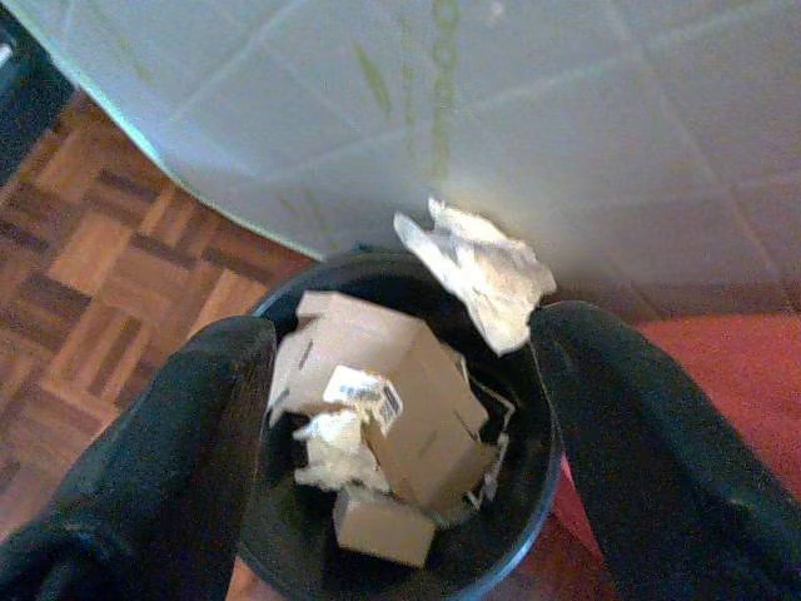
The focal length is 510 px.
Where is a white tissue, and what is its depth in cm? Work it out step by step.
Location: (491, 269)
Opposite edges: (447, 290), (508, 238)
Size in pixels = sqrt((508 - 447)^2 + (290 - 238)^2) = 80 px
True size: about 6.8 cm
Depth = focal length * true size / size in pixels = 510 * 6.8 / 80 = 43.4 cm
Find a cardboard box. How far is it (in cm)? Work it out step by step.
Location: (432, 456)
Opposite edges: (299, 319), (484, 468)
Size in pixels = sqrt((484 - 299)^2 + (468 - 319)^2) = 238 px
True size: about 22.9 cm
Depth = focal length * true size / size in pixels = 510 * 22.9 / 238 = 49.1 cm
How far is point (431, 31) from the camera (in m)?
0.268
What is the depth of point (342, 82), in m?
0.339
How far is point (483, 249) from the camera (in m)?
0.435
